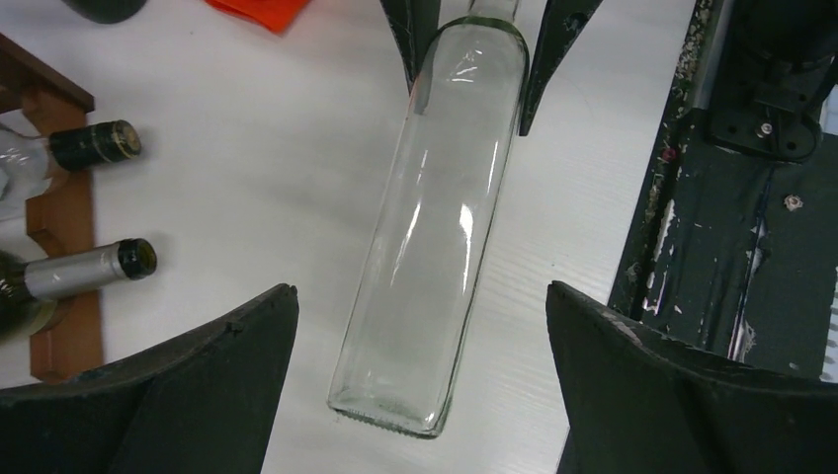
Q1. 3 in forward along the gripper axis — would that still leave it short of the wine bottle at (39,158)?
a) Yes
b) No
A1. a)

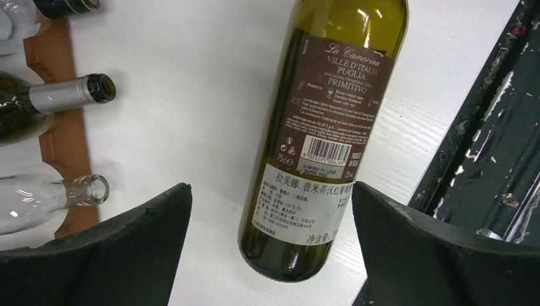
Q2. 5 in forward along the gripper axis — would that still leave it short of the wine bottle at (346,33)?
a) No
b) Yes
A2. a)

